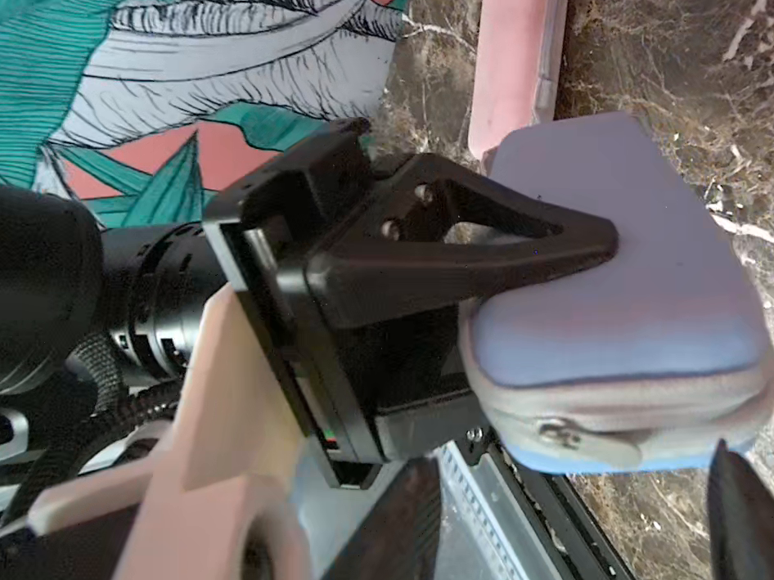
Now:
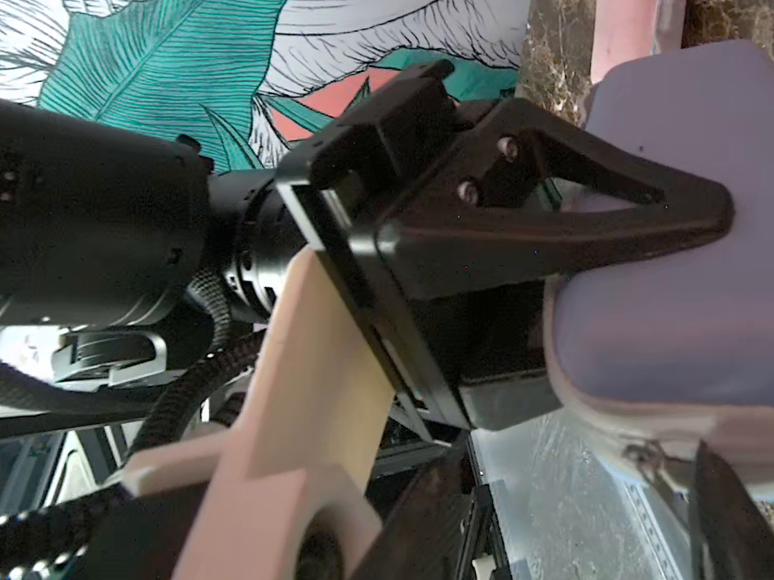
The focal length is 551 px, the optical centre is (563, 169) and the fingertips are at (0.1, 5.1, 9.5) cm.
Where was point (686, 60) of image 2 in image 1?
[577, 126]
